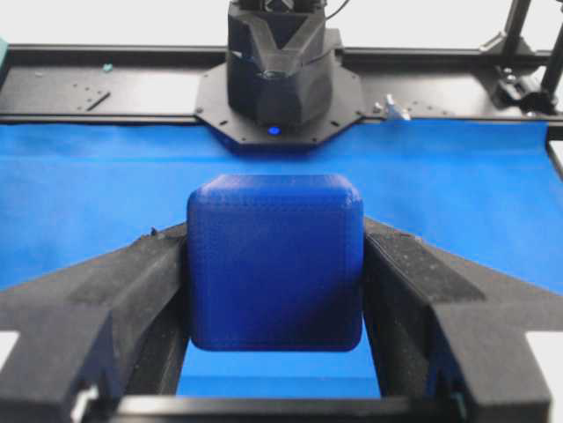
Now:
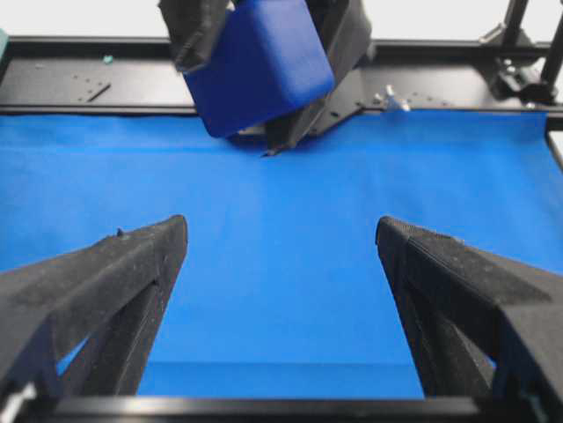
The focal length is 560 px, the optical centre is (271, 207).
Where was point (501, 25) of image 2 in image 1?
[502, 33]
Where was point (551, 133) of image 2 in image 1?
[551, 143]
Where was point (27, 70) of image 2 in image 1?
[27, 78]
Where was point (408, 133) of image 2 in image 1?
[408, 143]
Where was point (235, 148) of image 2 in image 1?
[234, 157]
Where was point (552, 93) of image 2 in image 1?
[552, 102]
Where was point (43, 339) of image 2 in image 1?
on the gripper
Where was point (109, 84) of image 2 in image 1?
[109, 92]
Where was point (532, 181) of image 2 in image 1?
[532, 192]
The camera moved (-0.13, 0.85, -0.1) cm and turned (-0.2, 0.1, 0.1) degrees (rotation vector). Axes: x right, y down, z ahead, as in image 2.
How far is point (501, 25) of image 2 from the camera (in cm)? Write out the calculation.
In image 1: (502, 33)
Lens distortion: small
Corrected for the turn = (502, 33) rotated by (0.2, -0.1, -0.1) degrees = (501, 31)
Disparity in y = 31 - 25 = 6 px, too small to triangulate
Depth by eye ~ 76.1 cm
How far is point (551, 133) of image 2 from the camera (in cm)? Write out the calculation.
In image 1: (551, 143)
Lens distortion: small
Corrected for the turn = (551, 143) rotated by (0.2, -0.1, -0.1) degrees = (550, 141)
Disparity in y = 141 - 133 = 8 px, too small to triangulate
Depth by eye ~ 65.9 cm
